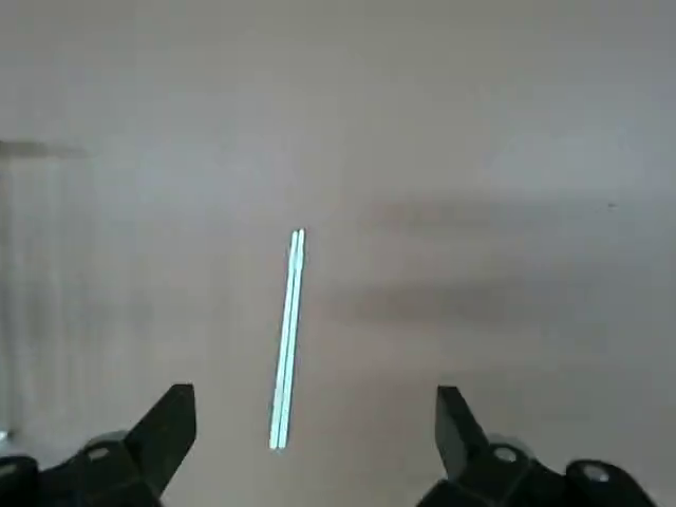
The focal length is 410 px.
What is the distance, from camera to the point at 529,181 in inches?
15.10

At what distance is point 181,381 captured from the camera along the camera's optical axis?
416 millimetres

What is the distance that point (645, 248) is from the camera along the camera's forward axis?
1.285 ft

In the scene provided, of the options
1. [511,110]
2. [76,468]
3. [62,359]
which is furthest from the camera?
[62,359]

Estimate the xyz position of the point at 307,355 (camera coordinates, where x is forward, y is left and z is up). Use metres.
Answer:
(0.410, 0.032, -0.096)

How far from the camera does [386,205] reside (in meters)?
0.39

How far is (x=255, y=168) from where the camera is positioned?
384mm

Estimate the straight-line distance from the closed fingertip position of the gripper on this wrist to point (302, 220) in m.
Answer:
0.25

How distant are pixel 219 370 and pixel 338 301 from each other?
0.460 feet

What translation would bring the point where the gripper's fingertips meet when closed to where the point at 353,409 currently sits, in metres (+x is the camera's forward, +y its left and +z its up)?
(0.261, -0.022, -0.102)

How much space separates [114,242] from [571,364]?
1.538ft

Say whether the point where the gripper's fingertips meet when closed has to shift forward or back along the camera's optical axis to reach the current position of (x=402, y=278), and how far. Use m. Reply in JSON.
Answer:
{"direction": "forward", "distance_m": 0.242}

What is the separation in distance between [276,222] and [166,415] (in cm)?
28.6

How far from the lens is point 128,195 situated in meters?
0.39

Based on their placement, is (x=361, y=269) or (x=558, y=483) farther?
(x=361, y=269)

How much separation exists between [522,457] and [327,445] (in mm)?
365

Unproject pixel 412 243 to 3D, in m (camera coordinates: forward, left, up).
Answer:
(0.393, -0.069, 0.015)

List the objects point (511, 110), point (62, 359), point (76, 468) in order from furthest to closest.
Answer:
point (62, 359) → point (511, 110) → point (76, 468)

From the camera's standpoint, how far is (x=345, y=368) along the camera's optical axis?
1.349 ft

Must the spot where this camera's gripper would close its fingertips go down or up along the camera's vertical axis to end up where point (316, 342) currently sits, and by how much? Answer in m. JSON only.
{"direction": "down", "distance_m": 0.032}

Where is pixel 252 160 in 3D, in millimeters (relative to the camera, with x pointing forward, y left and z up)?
(383, 81, 93)

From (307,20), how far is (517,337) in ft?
1.18

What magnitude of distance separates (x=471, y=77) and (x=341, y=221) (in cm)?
17.6

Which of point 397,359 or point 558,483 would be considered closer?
point 558,483

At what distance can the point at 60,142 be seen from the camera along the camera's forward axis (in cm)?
38.3

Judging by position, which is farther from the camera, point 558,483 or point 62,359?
point 62,359

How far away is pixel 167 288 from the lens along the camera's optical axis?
1.319ft
